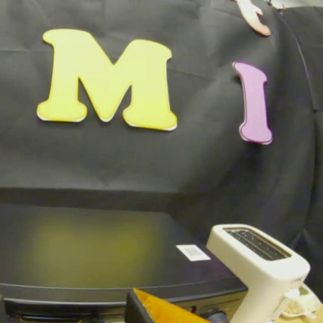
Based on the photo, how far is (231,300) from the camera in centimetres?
19.7

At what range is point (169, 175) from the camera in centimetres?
62.7

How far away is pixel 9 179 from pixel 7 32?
44.1 cm

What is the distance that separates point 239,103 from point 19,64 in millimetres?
618

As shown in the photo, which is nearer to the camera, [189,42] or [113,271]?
[113,271]

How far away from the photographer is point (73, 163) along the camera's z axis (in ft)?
1.720

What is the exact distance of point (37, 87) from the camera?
1.640 feet

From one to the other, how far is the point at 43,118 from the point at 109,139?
16.1 centimetres

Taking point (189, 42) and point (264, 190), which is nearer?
point (189, 42)

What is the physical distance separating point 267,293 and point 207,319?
160 mm

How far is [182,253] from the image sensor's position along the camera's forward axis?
258 millimetres

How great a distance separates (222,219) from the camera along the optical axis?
2.378ft

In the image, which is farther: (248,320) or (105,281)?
(248,320)

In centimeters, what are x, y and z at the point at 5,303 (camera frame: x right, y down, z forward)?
(-10.0, 11.1, 11.8)

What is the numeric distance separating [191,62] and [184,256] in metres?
0.629

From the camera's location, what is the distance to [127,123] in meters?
0.593

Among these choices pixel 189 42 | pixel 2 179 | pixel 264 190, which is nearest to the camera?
pixel 2 179

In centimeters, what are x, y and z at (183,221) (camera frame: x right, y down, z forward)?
(6.4, 17.7, 65.3)

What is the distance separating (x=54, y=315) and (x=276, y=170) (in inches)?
33.87

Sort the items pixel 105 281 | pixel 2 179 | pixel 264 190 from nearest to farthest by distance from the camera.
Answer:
pixel 105 281 → pixel 2 179 → pixel 264 190

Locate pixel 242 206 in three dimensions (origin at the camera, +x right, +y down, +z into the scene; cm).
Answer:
(26.9, 14.7, 76.3)

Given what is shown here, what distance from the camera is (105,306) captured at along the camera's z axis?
146mm

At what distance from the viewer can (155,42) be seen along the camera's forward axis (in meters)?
0.644
